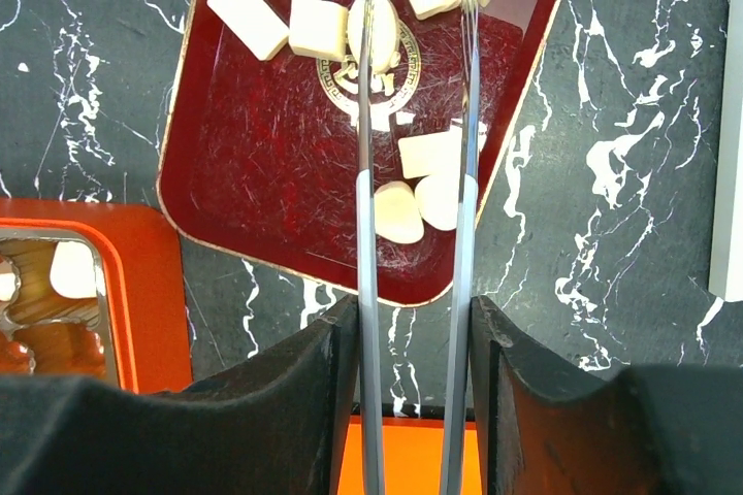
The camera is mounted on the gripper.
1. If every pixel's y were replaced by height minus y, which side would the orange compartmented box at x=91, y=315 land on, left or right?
left
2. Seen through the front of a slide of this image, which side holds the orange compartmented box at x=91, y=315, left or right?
left
